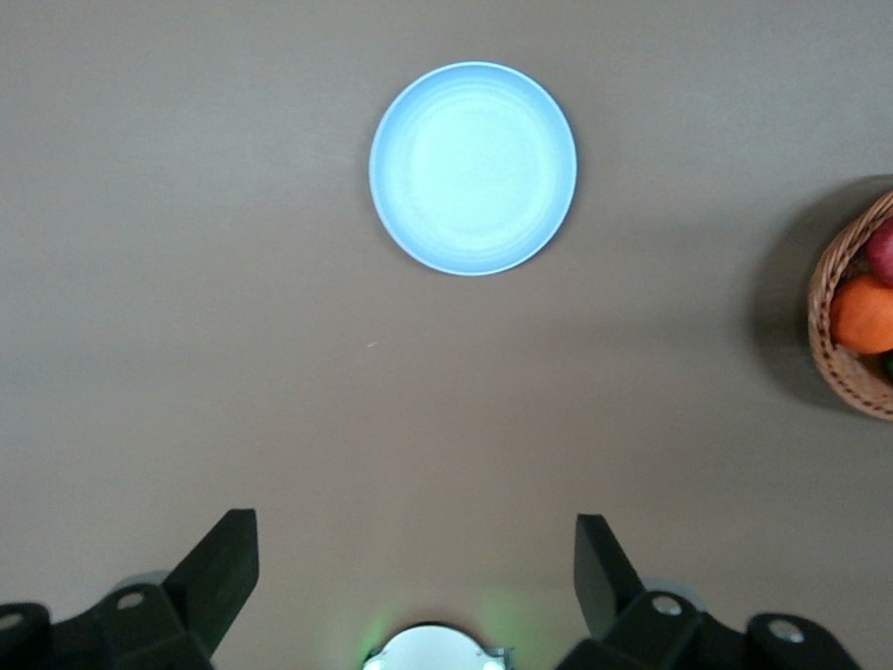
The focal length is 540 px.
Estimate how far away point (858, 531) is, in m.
0.636
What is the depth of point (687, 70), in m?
0.507
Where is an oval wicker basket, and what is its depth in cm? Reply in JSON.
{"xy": [857, 377], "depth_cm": 53.9}
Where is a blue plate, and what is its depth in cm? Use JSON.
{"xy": [472, 161], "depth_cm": 53.7}
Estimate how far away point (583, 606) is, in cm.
13.7
